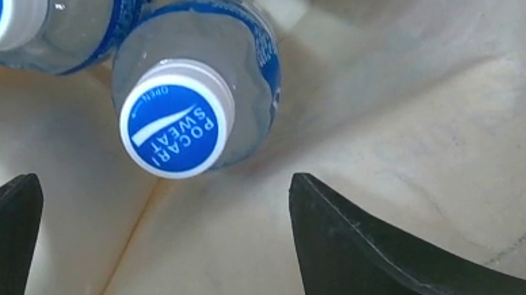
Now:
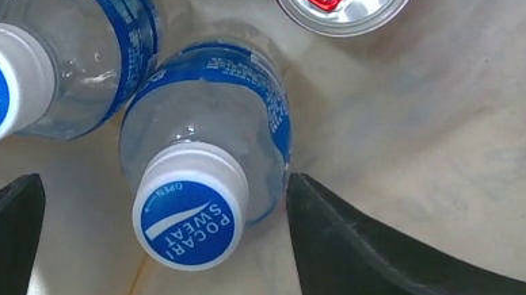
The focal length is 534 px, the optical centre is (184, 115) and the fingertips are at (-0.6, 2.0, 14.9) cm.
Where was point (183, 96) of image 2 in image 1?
[173, 26]
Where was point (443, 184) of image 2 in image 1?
[443, 122]
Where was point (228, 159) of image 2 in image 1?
[214, 74]
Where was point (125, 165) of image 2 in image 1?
[116, 97]
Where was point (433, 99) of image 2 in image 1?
[432, 52]
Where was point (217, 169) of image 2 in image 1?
[203, 78]
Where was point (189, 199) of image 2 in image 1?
[174, 103]
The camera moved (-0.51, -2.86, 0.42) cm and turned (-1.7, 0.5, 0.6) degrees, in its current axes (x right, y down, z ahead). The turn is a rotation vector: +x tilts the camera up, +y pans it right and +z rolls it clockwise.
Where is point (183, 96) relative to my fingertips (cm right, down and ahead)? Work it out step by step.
Same point in image 1: (173, 26)
Lens distortion: small
Without the rotation = (173, 26) rotated by (1.7, -0.5, -0.6) degrees = (167, 10)
Parallax in y = 10 - 96 = -86 px
Pixels from centre = 10 - 115 = -105 px
Depth = (focal length * move down - pixels from centre * move ahead) / parallax = (534 * (-2.86) - (-105) * 0.42) / (-86) = (-1527.24 - (-44.1)) / (-86) = -1483.14 / (-86) = 17.2 cm
Right of the camera = (x - centre x) * depth / focal length = (183 - 184) * 17.2 / 534 = 0.0 cm
Down from the camera = (y - centre y) * depth / focal length = (96 - 115) * 17.2 / 534 = -0.6 cm
From the fingertips = (right, down, depth) - fingertips = (0.0, -0.6, 17.2) - (-0.6, 2.0, 14.9) = (0.6, -2.6, 2.3) cm
Would the fingertips close on that exact spot? no
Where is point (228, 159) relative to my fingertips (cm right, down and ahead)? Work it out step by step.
Same point in image 1: (214, 74)
Lens distortion: small
Without the rotation = (214, 74) rotated by (1.7, -0.5, -0.6) degrees = (209, 58)
Parallax in y = 58 - 159 = -101 px
Pixels from centre = 58 - 115 = -57 px
Depth = (focal length * move down - pixels from centre * move ahead) / parallax = (534 * (-2.86) - (-57) * 0.42) / (-101) = (-1527.24 - (-23.94)) / (-101) = -1503.3 / (-101) = 14.9 cm
Right of the camera = (x - centre x) * depth / focal length = (228 - 184) * 14.9 / 534 = 1.2 cm
Down from the camera = (y - centre y) * depth / focal length = (159 - 115) * 14.9 / 534 = 1.2 cm
From the fingertips = (right, down, depth) - fingertips = (1.2, 1.2, 14.9) - (-0.6, 2.0, 14.9) = (1.8, -0.8, 0.0) cm
Would the fingertips close on that exact spot? maybe
